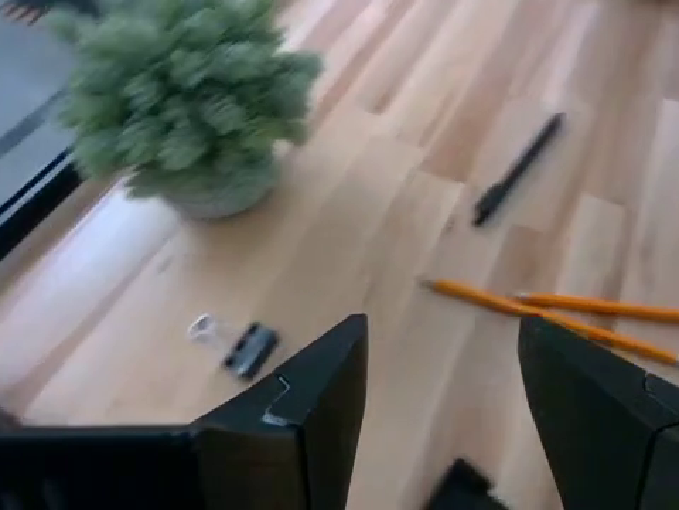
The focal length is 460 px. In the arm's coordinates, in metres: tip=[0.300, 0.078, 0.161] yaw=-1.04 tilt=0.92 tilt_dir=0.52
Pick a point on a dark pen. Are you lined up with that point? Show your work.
Dark pen: pixel (518, 167)
Where the gripper would land if lowered vertically: (427, 462)
Gap right in the picture: about 0.079 m
Gap up in the picture: about 0.219 m
Picture right, in the arm's axes = (cos(yaw), sin(yaw)) = (cos(-1.04), sin(-1.04)) = (0.506, -0.862)
Picture up, in the arm's axes = (-sin(yaw), cos(yaw)) = (0.862, 0.506)
Move = gap right * picture right + gap up * picture up = 0.079 * (0.506, -0.862) + 0.219 * (0.862, 0.506) = (0.229, 0.043) m
Target = tip + move = (0.300, 0.078) + (0.229, 0.043) = (0.529, 0.121) m
Length of the move = sqrt(0.229^2 + 0.043^2) = 0.233 m
Lined up (within 0.02 m)? 0.233 >= 0.02, so no
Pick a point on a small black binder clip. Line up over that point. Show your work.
Small black binder clip: pixel (249, 347)
Where the gripper would land if lowered vertically: (427, 462)
Gap right in the picture: about -0.108 m
Gap up in the picture: about 0.065 m
Picture right, in the arm's axes = (cos(yaw), sin(yaw)) = (cos(-1.04), sin(-1.04)) = (0.506, -0.862)
Picture up, in the arm's axes = (-sin(yaw), cos(yaw)) = (0.862, 0.506)
Move = gap right * picture right + gap up * picture up = -0.108 * (0.506, -0.862) + 0.065 * (0.862, 0.506) = (0.001, 0.126) m
Target = tip + move = (0.300, 0.078) + (0.001, 0.126) = (0.301, 0.204) m
Length of the move = sqrt(0.001^2 + 0.126^2) = 0.126 m
Lined up to begin with (within 0.02 m)? 0.126 >= 0.02, so no
